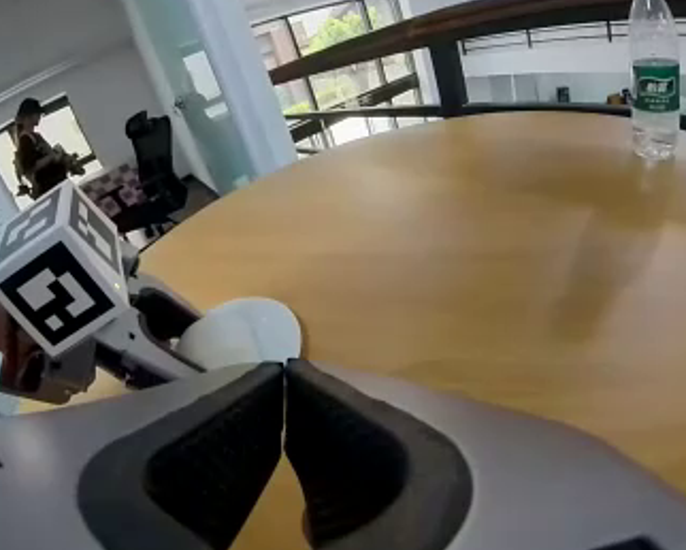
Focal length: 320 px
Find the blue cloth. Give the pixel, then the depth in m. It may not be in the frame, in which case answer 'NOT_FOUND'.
NOT_FOUND
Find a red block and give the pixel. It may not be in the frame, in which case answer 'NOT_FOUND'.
NOT_FOUND
Is a bowl visible? Yes or no?
yes
